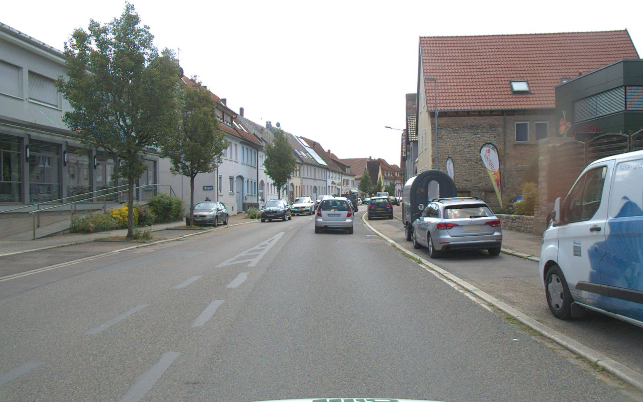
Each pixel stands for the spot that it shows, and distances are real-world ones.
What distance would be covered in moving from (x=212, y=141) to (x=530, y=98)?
21797mm

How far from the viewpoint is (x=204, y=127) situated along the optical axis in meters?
28.7

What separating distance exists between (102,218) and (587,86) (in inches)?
1005

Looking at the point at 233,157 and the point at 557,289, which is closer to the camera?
the point at 557,289

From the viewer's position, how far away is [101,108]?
21.1 metres

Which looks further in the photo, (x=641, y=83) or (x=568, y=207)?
(x=641, y=83)

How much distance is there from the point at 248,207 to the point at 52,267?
3205 cm

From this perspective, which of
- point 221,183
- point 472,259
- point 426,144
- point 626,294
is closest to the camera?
point 626,294

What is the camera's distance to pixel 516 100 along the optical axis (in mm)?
36320

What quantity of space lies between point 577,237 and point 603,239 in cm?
56

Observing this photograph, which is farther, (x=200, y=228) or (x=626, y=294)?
(x=200, y=228)

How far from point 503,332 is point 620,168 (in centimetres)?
215

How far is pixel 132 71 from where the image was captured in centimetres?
2229

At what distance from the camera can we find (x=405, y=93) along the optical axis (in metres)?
62.0

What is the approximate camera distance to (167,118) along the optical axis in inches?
890

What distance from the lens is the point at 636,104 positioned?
26.1 metres

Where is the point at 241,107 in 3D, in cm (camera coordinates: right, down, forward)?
(-1160, -1180, 7389)

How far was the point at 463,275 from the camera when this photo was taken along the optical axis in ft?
34.7

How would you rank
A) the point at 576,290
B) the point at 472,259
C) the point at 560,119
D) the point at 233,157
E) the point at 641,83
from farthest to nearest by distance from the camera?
the point at 233,157 > the point at 560,119 > the point at 641,83 > the point at 472,259 > the point at 576,290

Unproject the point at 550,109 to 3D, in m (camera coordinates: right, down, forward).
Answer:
(15.26, -5.72, 36.91)

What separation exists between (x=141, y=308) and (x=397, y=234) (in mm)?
14861

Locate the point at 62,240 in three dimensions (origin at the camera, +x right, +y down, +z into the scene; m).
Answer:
(-10.15, 1.56, 20.74)

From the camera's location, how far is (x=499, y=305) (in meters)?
7.91
